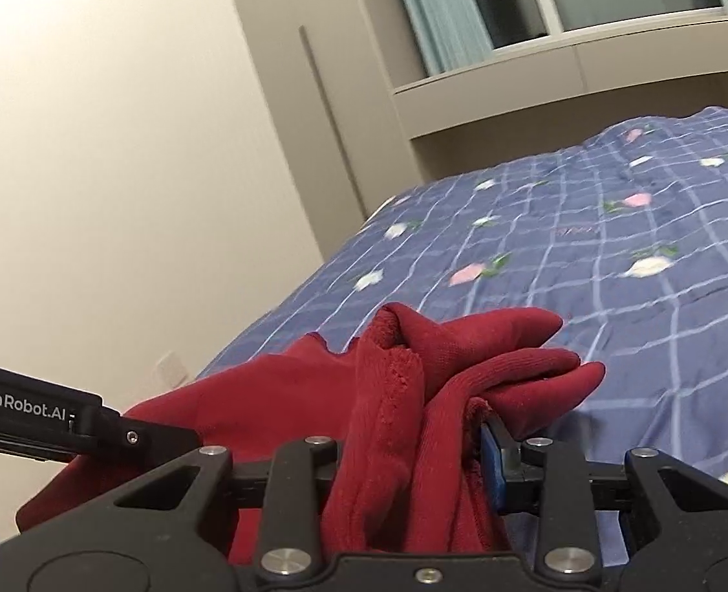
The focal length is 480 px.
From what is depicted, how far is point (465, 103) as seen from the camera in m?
1.622

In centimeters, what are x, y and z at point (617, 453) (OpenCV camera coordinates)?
(13.9, 8.9, 23.3)

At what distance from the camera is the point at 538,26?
1.934 metres

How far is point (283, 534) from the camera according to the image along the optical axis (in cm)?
6.4

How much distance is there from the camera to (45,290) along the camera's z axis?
104.7 cm

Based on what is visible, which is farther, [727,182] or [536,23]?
[536,23]

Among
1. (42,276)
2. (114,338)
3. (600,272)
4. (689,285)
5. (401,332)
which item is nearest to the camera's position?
(401,332)

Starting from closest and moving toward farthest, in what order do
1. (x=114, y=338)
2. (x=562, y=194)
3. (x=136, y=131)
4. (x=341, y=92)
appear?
(x=562, y=194) < (x=114, y=338) < (x=136, y=131) < (x=341, y=92)

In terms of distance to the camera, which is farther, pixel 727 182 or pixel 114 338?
pixel 114 338

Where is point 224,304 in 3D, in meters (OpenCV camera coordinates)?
(-0.472, 0.027, 1.585)

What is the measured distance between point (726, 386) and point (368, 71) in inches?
68.53

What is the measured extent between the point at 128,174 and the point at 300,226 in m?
0.837

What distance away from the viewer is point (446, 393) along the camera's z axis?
13.6cm

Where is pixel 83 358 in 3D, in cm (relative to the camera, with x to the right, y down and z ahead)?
(-74.3, 15.7, 111.1)

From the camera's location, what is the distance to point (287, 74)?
1828 millimetres

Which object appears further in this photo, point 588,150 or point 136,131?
point 136,131

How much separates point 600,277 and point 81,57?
150.3 centimetres

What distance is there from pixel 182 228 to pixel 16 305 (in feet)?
2.040

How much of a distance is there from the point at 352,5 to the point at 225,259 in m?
1.055

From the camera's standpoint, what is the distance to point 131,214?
4.309 feet

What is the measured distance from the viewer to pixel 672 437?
0.224m

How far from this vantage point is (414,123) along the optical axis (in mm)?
1726

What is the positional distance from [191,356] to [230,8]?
143.4 centimetres
